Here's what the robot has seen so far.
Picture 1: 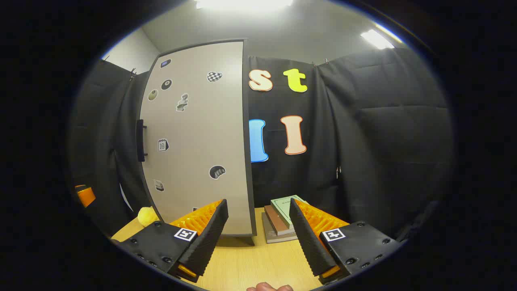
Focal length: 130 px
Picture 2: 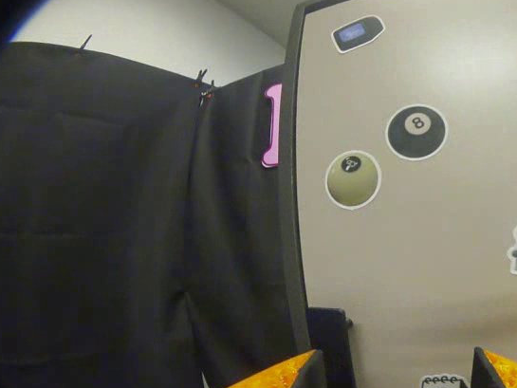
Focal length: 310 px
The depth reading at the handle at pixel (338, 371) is 174 mm.
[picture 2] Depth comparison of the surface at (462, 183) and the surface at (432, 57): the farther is the surface at (432, 57).
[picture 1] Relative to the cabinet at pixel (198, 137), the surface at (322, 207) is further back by 411 mm.
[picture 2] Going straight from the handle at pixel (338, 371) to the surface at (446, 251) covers 124 mm.
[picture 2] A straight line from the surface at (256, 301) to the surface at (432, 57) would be 818 mm long.
